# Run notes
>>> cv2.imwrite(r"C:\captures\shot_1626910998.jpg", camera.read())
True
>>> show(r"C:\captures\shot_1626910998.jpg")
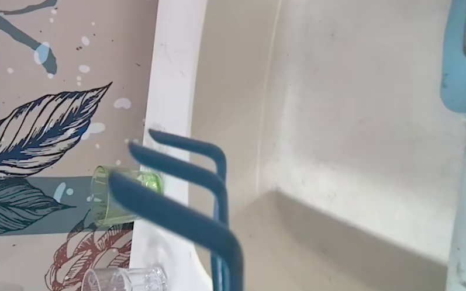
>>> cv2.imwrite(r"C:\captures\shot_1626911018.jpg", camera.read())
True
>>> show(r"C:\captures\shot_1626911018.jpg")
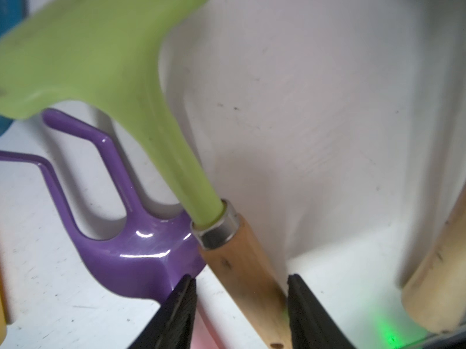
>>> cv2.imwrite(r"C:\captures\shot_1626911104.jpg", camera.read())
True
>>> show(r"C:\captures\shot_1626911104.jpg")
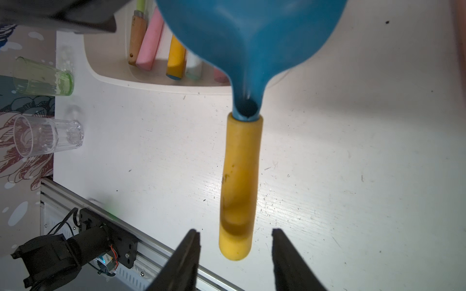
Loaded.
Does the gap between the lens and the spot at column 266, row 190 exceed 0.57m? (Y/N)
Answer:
N
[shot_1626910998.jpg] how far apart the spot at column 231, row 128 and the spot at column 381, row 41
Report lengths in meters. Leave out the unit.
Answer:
0.133
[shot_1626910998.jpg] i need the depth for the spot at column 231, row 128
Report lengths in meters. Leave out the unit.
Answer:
0.339
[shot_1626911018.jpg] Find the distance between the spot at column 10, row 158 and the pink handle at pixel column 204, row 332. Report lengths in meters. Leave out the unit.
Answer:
0.130
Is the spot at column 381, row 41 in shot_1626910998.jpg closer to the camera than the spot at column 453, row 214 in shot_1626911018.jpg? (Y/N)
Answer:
N
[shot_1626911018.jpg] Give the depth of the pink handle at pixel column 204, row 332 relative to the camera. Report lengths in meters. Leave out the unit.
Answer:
0.118
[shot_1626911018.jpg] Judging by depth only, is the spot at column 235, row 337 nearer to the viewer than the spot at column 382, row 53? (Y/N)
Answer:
N
